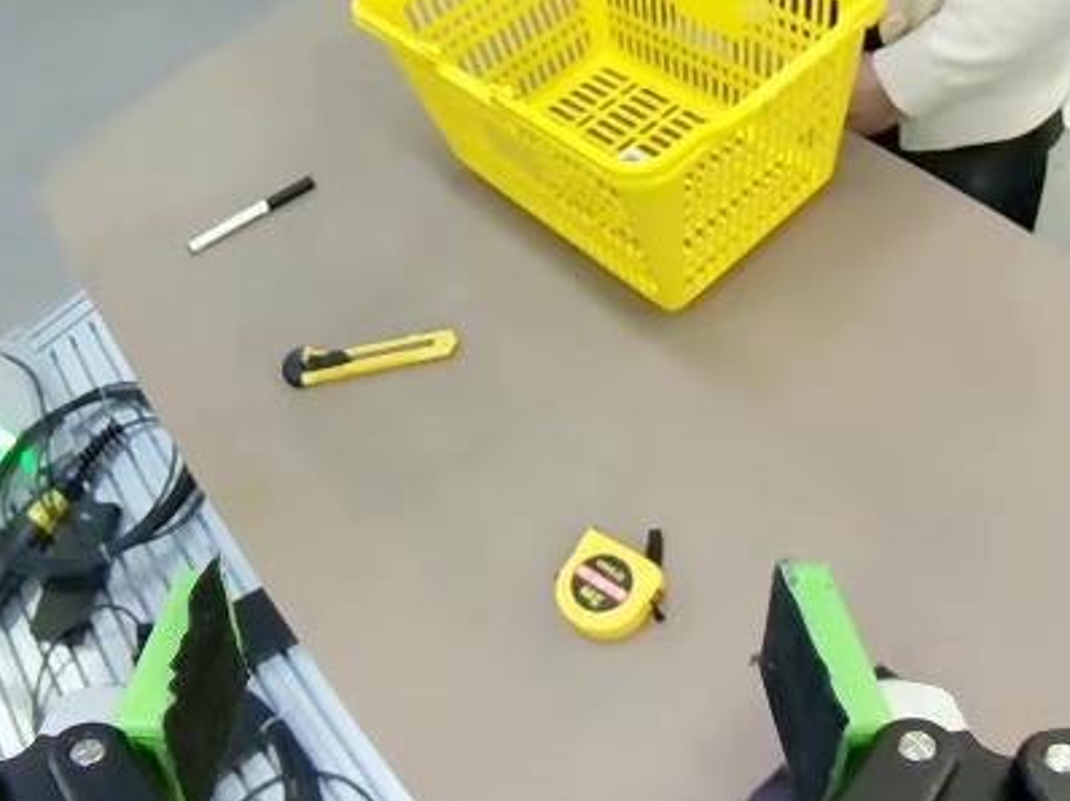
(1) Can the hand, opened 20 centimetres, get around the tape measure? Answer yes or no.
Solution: Yes
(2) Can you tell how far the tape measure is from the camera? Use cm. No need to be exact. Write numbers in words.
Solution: Fifty-seven centimetres
